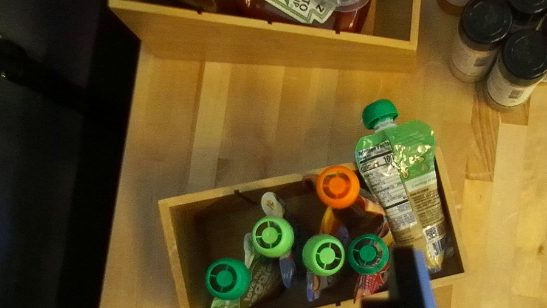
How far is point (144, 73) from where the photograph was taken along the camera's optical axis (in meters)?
0.705

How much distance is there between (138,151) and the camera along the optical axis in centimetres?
68.9

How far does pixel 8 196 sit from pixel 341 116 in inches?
16.26

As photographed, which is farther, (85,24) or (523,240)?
(85,24)

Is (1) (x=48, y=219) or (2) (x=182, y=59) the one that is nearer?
(2) (x=182, y=59)

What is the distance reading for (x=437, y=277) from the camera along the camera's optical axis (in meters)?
0.581

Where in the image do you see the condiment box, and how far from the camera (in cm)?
[281,44], 62.6 cm

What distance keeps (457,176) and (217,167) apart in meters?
0.245

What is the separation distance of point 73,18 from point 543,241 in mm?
657

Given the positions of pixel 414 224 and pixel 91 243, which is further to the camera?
pixel 91 243

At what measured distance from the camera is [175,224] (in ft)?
1.950

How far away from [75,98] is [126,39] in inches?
6.36

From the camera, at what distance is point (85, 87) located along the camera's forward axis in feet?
3.063

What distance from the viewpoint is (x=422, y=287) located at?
0.123m

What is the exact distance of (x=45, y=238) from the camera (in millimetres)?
868

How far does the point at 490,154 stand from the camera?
2.066ft

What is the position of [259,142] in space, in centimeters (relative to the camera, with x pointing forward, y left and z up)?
(67.0, 1.3, 1.0)

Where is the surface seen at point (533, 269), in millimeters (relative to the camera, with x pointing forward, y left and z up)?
(598, -256, -112)
